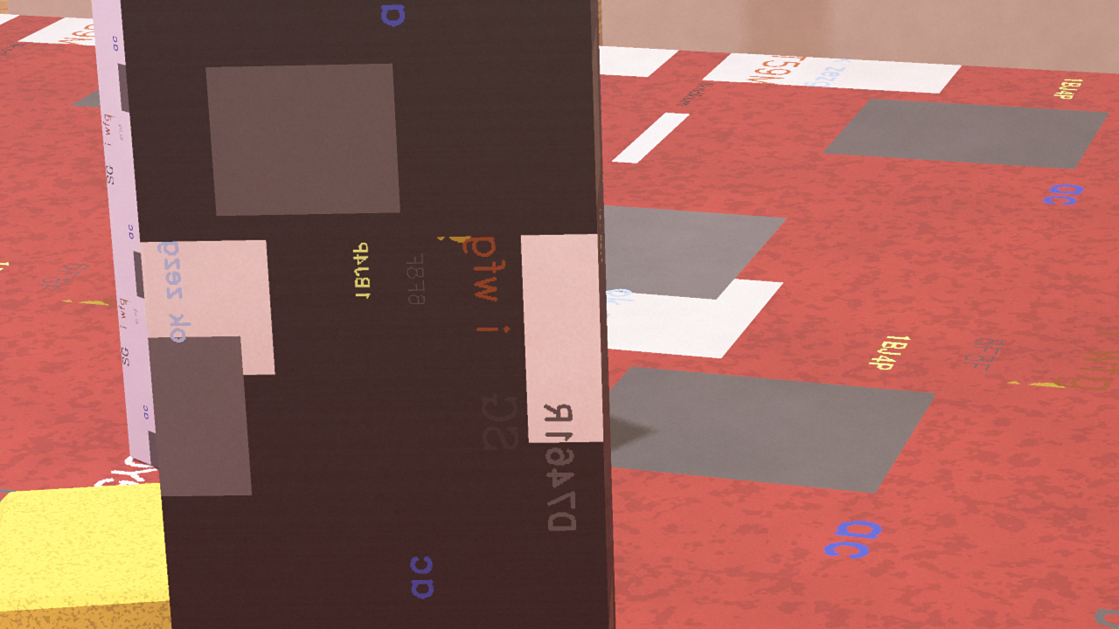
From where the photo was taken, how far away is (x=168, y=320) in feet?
1.865

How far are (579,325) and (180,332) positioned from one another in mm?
75

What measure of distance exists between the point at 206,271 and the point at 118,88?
8.70 inches

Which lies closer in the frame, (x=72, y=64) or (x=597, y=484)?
(x=597, y=484)

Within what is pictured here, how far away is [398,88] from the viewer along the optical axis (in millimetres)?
552

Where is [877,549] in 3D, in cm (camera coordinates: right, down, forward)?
(7.8, 5.8, 74.4)

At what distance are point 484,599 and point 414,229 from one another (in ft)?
0.249

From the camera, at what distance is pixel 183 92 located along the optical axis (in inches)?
21.79

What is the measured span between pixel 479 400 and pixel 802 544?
0.643 feet

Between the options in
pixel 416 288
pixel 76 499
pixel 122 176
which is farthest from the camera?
pixel 122 176

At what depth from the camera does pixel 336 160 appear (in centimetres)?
55.7

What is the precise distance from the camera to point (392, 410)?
1.879ft

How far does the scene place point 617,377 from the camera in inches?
33.95

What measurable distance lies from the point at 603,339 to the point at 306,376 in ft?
0.190

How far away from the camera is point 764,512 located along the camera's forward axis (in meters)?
0.768

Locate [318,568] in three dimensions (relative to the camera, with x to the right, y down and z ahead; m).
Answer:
(-0.046, 0.049, 0.584)

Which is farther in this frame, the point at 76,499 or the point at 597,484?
the point at 76,499

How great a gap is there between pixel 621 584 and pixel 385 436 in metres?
0.167

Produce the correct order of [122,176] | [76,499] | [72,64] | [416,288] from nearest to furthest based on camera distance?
1. [416,288]
2. [76,499]
3. [122,176]
4. [72,64]

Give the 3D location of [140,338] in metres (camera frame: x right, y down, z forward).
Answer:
(-0.110, 0.006, 0.797)

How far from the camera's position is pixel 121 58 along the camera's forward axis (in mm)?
771

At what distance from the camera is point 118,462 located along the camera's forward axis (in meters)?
0.813
